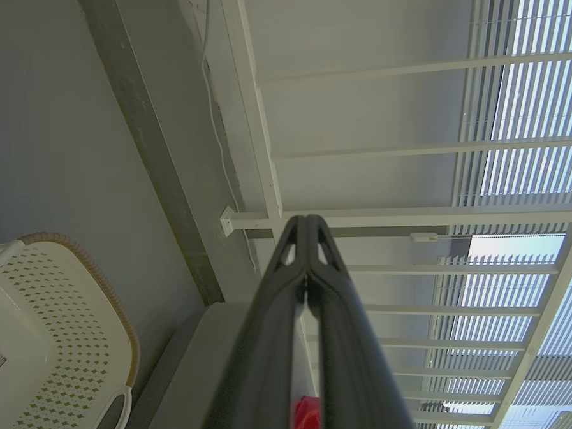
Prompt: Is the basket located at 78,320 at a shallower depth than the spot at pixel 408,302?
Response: Yep

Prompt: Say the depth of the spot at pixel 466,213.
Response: About 0.811 metres

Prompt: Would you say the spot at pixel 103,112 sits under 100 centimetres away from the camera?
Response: Yep

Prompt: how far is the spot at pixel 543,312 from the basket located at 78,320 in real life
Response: About 1.237 metres

